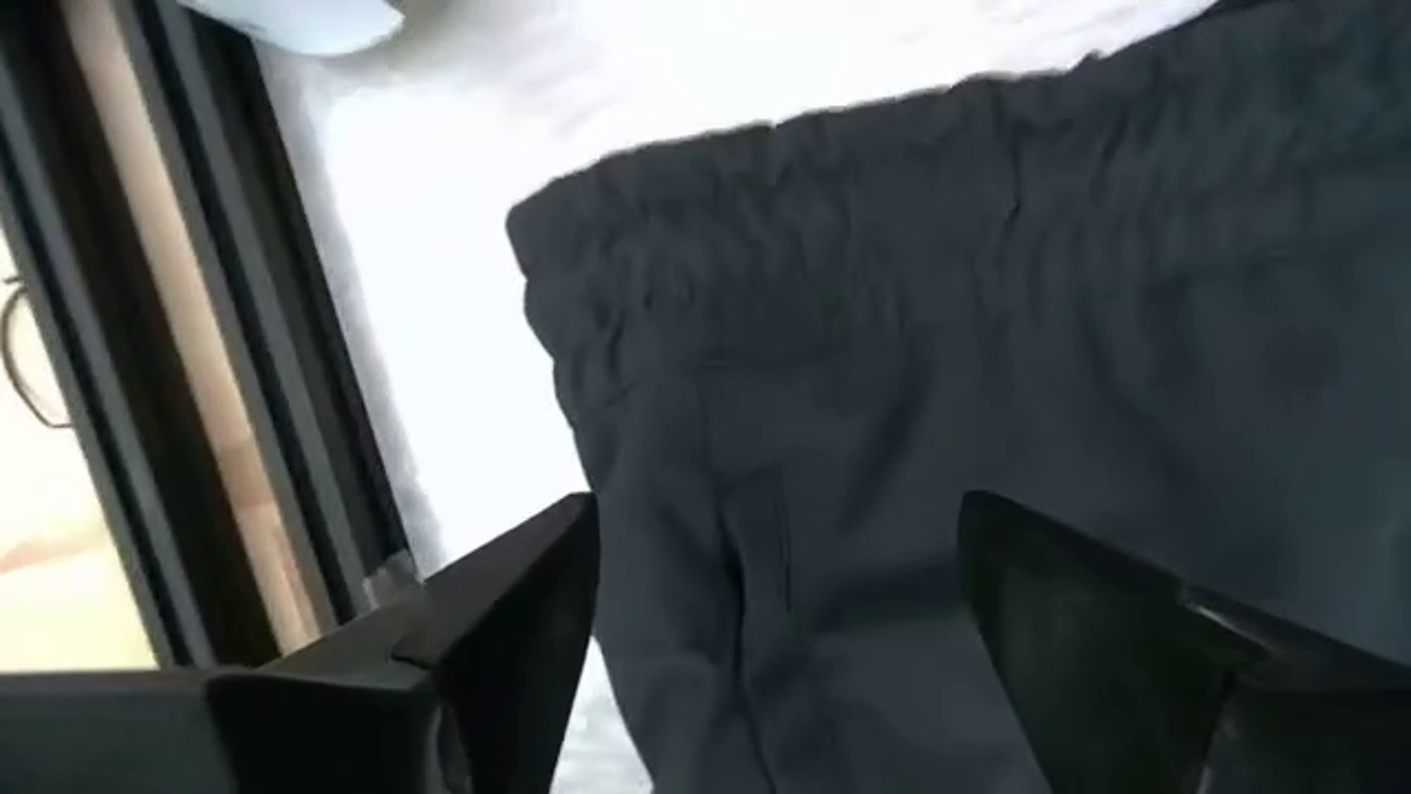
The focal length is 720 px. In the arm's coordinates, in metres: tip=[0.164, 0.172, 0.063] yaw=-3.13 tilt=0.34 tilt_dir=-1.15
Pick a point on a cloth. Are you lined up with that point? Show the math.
Cloth: pixel (770, 640)
Going straight down, the gripper lands at: (792, 473)
Offset right in the picture ≈ -0.005 m
Offset up in the picture ≈ -0.043 m
Picture right, in the arm's axes = (cos(yaw), sin(yaw)) = (cos(-3.13), sin(-3.13)) = (-1.000, -0.012)
Picture up, in the arm's axes = (-sin(yaw), cos(yaw)) = (0.012, -1.000)
Move = offset right · picture right + offset up · picture up = -0.005 · (-1.000, -0.012) + (-0.043) · (0.012, -1.000) = (0.004, 0.043) m
Goal = tip + move = (0.164, 0.172) + (0.004, 0.043) = (0.168, 0.215) m
Distance to move = √(0.004² + 0.043²) = 0.043 m
Lined up (within 0.02 m)? 0.043 ≥ 0.02, so no
